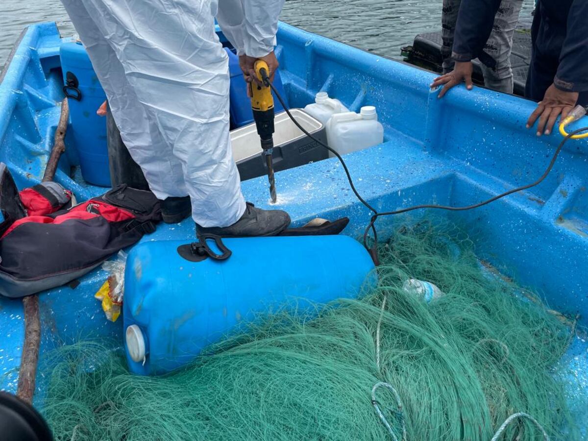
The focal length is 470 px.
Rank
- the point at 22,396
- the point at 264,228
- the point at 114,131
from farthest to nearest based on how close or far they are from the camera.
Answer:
the point at 114,131
the point at 264,228
the point at 22,396

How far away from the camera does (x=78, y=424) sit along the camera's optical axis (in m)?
1.47

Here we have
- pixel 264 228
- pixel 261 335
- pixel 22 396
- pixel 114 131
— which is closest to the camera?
pixel 22 396

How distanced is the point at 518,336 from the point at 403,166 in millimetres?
1112

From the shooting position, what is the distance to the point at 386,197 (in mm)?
2295

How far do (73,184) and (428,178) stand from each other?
7.33 feet

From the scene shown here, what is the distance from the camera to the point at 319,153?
2904 mm

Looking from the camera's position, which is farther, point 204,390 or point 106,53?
point 106,53

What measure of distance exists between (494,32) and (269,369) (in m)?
2.43

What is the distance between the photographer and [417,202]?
2.38m

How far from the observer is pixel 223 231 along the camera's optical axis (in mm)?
1937

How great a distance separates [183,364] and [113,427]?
28 cm

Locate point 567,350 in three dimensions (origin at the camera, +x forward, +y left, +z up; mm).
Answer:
(1783, -1030, -490)

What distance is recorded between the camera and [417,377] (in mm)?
1453

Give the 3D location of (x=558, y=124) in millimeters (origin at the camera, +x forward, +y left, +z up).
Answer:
(1884, -1053, 383)

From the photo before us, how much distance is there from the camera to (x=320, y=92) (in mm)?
3375

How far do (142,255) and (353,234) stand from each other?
1050 mm

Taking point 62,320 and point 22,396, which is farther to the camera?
point 62,320

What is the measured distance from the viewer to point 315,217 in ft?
7.17

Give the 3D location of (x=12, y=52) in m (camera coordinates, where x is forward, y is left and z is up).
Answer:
(4.32, 2.57, 1.53)

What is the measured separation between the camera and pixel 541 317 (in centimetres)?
182

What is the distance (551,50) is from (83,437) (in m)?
2.52

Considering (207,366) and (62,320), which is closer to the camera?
(207,366)
